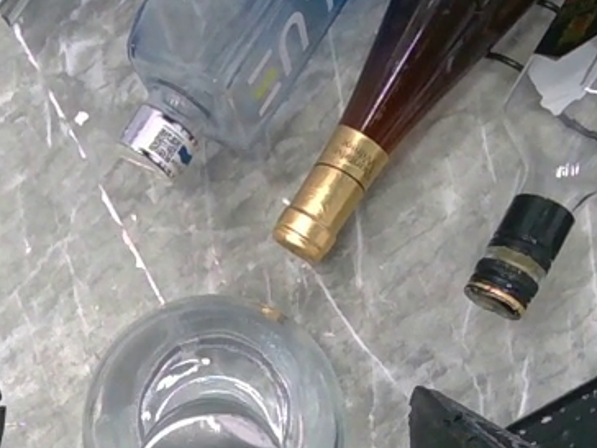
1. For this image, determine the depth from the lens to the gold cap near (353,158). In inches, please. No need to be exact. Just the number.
13
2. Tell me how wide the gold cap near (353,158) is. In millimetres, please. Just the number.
27
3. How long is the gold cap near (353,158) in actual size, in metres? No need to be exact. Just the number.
0.06
